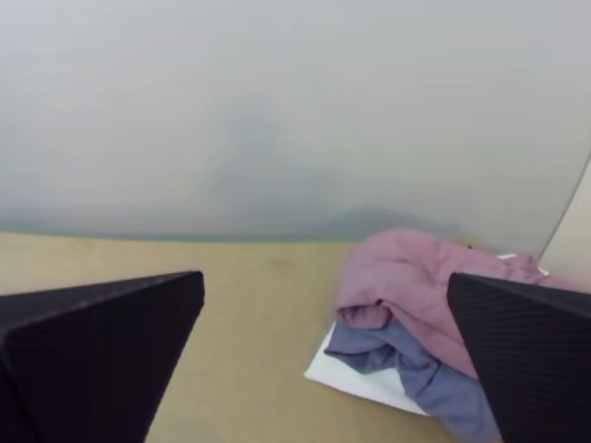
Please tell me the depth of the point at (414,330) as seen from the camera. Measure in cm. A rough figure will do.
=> 33
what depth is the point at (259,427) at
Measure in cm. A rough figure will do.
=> 37
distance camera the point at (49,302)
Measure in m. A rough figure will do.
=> 0.06
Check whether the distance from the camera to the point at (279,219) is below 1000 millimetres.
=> yep
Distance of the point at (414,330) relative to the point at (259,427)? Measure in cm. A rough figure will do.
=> 19
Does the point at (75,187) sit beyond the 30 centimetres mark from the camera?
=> yep
